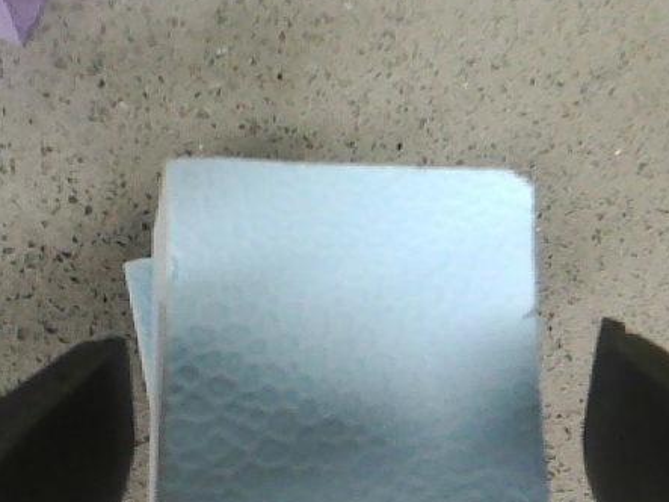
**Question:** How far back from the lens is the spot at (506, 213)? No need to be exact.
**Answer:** 113 mm

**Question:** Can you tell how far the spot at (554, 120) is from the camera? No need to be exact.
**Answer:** 265 mm

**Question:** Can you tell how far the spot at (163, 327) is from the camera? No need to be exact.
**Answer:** 102 mm

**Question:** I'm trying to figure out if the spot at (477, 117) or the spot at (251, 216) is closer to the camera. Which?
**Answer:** the spot at (251, 216)

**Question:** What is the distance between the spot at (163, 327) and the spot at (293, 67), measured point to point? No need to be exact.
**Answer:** 158 mm

